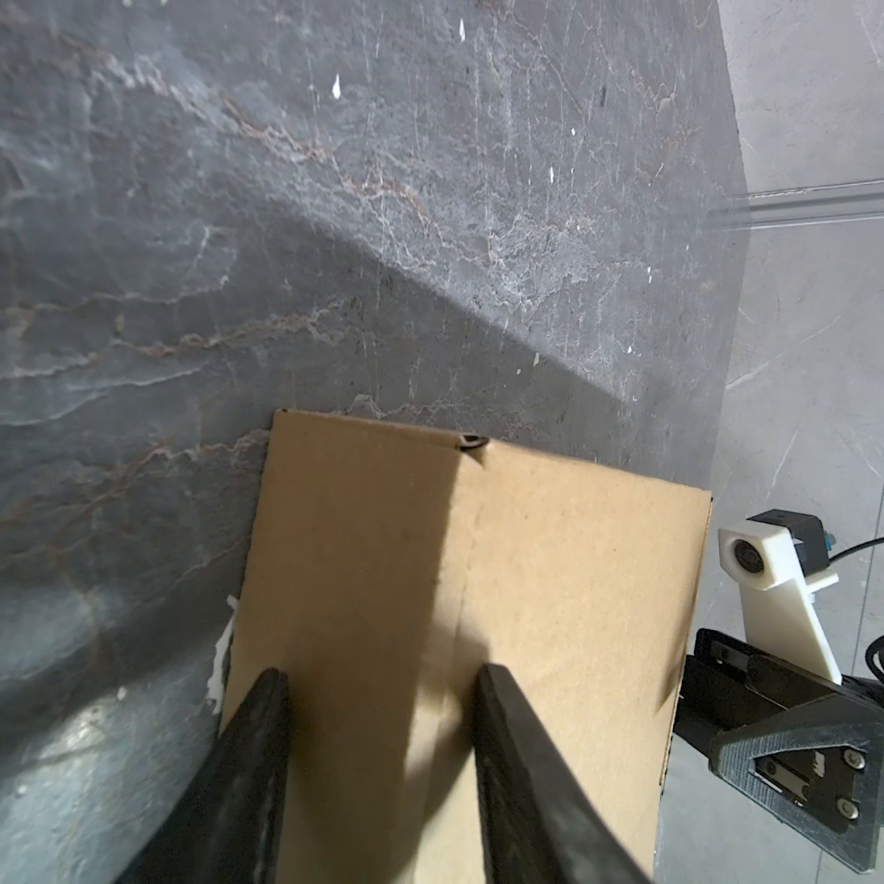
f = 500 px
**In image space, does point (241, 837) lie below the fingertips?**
Yes.

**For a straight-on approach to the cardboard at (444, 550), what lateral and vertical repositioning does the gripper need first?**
9 mm to the right, 40 mm up.

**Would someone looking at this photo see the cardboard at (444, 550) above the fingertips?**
Yes.

